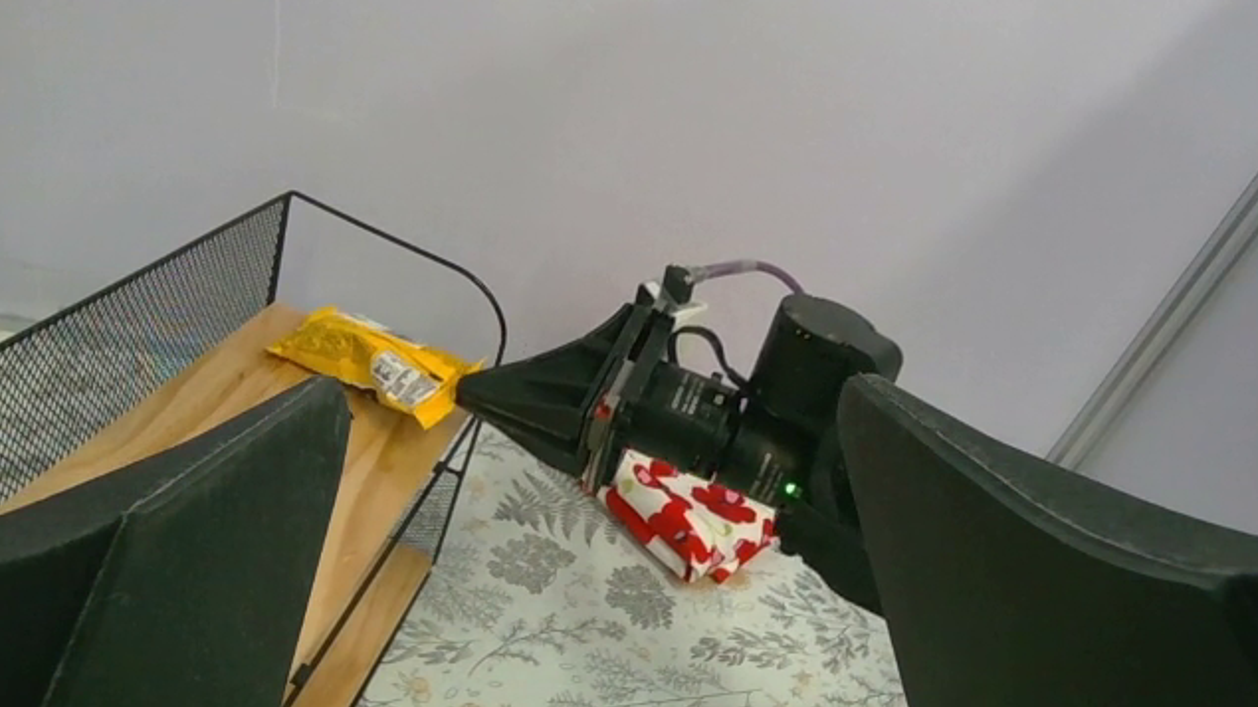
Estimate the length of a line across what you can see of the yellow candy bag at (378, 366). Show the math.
Physical span ≈ 10.5 cm
Opposite edges: (292, 333), (453, 395)
Apparent span = √((453 − 292)² + (395 − 333)²) = 173 px
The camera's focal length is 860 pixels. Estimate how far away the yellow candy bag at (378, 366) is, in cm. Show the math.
Depth = focal length × physical span / apparent span = 860 × 10.5 / 173 = 52.2 cm
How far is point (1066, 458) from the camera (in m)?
1.039
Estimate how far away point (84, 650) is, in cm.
7.4
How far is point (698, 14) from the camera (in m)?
0.684
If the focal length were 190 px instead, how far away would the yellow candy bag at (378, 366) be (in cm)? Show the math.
Depth = focal length × physical span / apparent span = 190 × 10.5 / 173 = 11.5 cm
